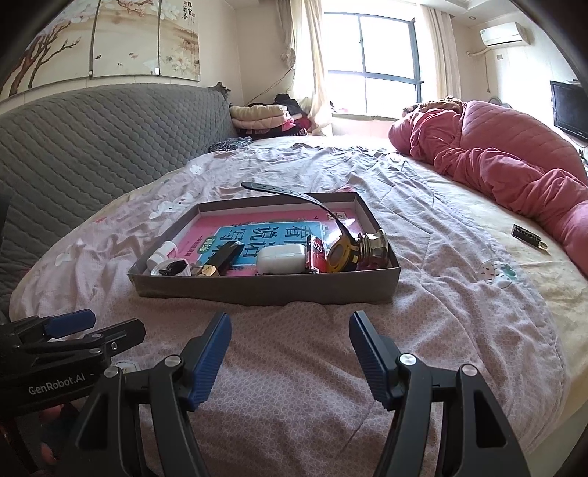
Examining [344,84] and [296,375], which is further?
[344,84]

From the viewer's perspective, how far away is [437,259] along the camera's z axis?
251 mm

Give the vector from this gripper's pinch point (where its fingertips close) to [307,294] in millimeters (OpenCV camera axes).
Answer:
(14, -2, 77)

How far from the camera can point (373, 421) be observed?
11.0cm

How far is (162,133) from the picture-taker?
91.1 centimetres

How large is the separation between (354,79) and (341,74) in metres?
0.207

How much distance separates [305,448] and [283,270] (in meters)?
0.169

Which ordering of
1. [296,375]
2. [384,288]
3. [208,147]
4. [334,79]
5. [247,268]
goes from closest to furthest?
[296,375]
[384,288]
[247,268]
[208,147]
[334,79]

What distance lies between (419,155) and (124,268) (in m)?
1.030

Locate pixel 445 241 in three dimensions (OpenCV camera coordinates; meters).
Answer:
(0.217, -0.021, 0.264)

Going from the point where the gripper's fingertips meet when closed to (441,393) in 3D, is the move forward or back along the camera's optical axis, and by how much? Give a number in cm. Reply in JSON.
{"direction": "back", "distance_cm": 7.1}

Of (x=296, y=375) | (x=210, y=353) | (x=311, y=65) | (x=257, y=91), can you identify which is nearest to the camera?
(x=210, y=353)

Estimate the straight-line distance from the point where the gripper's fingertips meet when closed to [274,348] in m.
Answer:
0.064

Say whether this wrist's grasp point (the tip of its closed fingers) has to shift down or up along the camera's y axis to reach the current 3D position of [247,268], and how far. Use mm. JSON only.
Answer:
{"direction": "up", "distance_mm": 23}

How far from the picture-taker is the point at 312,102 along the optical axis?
2.184 m

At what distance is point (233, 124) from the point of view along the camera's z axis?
67.42 inches

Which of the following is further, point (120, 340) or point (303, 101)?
point (303, 101)

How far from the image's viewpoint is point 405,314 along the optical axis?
0.586 feet

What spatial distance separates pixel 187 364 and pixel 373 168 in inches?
28.56

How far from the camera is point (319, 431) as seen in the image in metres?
0.111

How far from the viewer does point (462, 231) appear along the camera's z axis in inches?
11.65

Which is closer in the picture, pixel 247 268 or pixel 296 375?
pixel 296 375

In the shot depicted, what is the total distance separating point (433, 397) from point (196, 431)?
0.481ft

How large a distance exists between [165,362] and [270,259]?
173 millimetres

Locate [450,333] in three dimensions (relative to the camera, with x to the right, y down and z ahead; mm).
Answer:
(139, 67, 153)

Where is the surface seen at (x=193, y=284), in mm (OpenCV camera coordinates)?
(-97, 27, 209)

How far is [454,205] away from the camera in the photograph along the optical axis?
41.3 centimetres
